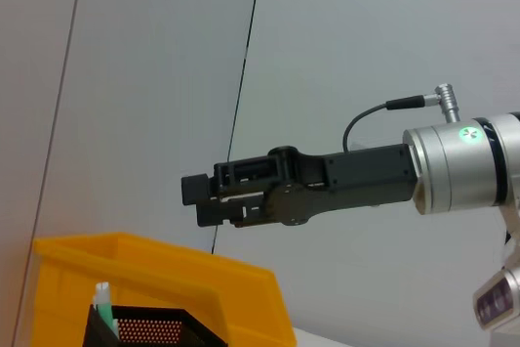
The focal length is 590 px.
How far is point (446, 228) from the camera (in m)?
0.823
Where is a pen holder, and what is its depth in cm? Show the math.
Pixel: (149, 331)
Edge pixels: (86, 331), (211, 331)
Apparent size = 211 − 86 = 125 px
True size ≈ 8.2 cm
Depth = focal length × true size / apparent size = 590 × 8.2 / 125 = 38.7 cm
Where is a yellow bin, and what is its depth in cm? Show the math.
Pixel: (232, 295)
Edge pixels: (36, 295), (281, 295)
Apparent size = 281 − 36 = 245 px
True size ≈ 22.8 cm
Depth = focal length × true size / apparent size = 590 × 22.8 / 245 = 54.9 cm
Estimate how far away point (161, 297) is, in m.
0.482
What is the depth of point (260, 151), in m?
0.937
